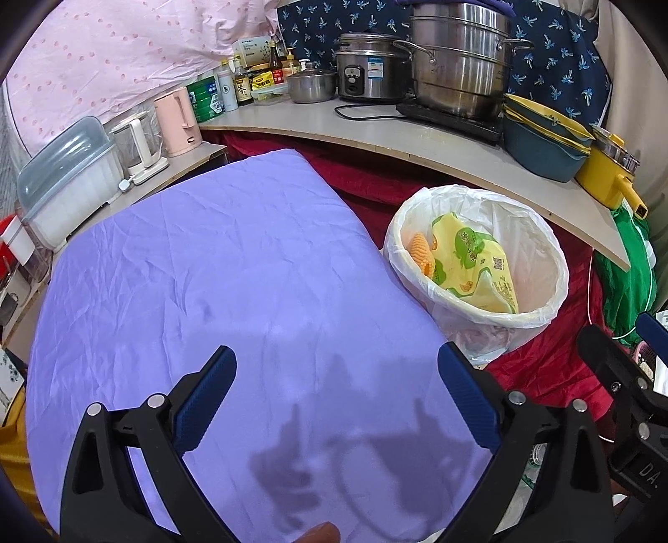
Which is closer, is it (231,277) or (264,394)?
(264,394)

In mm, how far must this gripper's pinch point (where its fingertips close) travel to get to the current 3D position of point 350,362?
108

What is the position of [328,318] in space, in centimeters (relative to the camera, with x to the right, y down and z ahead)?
(-0.7, 4.8, 25.8)

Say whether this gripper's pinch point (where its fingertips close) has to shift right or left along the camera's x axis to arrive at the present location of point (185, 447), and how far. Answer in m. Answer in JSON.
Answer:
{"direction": "left", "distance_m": 0.048}

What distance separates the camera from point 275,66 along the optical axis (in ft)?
2.887

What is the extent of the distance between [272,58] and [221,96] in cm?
32.5

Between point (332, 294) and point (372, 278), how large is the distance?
0.166ft

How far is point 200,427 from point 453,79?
693 millimetres

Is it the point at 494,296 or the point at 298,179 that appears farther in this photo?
the point at 298,179

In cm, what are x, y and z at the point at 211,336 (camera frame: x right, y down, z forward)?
(-13.0, 6.9, 24.3)

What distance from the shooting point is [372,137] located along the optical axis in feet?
1.608

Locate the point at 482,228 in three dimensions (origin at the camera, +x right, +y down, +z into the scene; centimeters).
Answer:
(24.7, -7.1, 37.6)

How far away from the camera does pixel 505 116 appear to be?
1.312 feet

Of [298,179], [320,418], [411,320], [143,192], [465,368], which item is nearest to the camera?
[465,368]

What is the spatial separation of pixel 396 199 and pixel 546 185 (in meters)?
0.343

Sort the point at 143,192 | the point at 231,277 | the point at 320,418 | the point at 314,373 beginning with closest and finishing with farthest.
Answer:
the point at 320,418
the point at 314,373
the point at 231,277
the point at 143,192

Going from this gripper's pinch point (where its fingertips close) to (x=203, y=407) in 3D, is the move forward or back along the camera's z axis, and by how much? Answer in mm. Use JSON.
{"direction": "back", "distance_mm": 55}

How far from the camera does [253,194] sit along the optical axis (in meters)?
0.423

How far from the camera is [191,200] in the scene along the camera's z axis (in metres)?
0.430

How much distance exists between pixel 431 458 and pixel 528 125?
0.567 meters

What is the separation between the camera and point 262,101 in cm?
81.6

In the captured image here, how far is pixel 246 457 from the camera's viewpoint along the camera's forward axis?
16.5 centimetres

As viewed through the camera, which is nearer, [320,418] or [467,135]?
[320,418]

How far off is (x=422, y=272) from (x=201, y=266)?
276 millimetres

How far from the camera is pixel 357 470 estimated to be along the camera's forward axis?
6.27 inches

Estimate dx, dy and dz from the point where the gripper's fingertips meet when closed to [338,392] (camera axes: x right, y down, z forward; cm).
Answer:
(0.3, 7.1, 7.6)

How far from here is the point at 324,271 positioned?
300 mm
